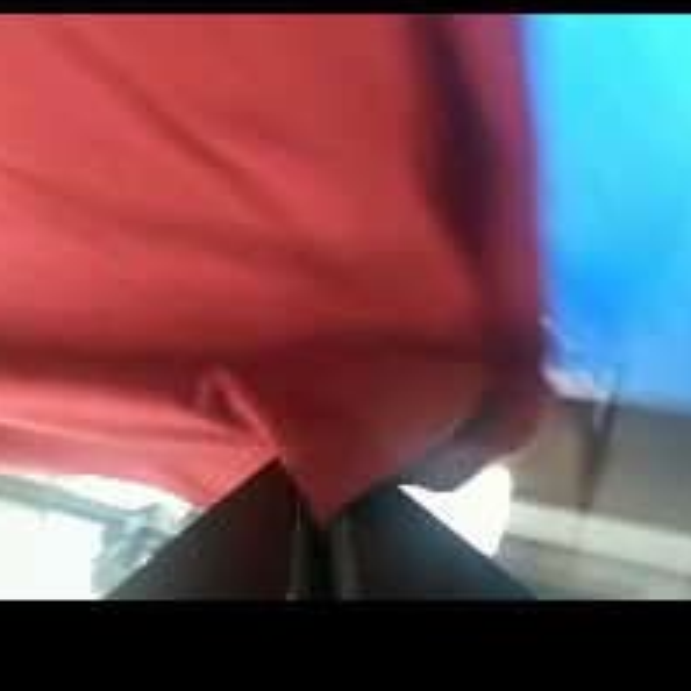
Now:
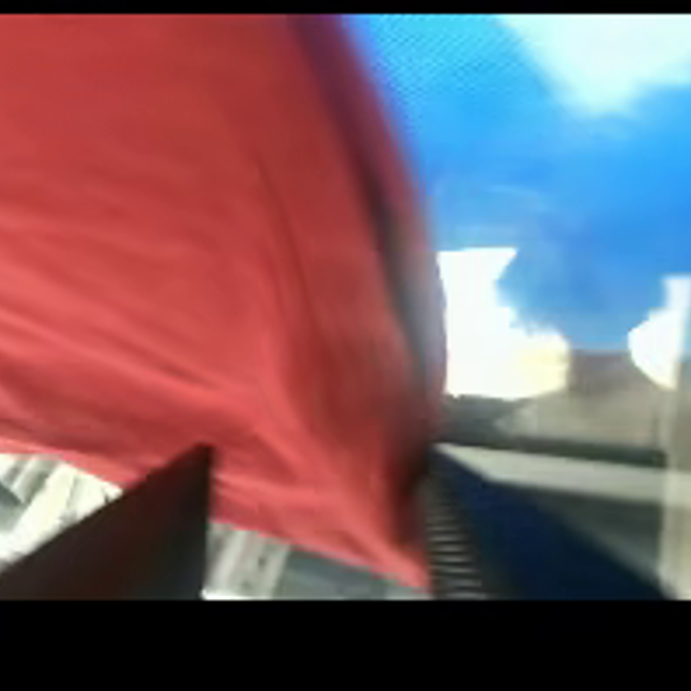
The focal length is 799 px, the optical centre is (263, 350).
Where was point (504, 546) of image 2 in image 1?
on the gripper
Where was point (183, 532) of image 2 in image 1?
on the gripper
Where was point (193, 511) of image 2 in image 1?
on the gripper
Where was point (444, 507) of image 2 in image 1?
on the gripper
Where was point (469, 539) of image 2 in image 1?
on the gripper
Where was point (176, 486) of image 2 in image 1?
on the gripper
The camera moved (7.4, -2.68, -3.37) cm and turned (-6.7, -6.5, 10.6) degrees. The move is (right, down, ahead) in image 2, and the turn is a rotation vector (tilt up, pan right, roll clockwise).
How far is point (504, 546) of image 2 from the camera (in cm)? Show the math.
Same point in image 1: it moves with the camera, so can't triangulate
Estimated depth ≈ 11.7 cm
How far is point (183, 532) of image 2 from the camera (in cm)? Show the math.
Same point in image 1: it moves with the camera, so can't triangulate
Estimated depth ≈ 13.6 cm
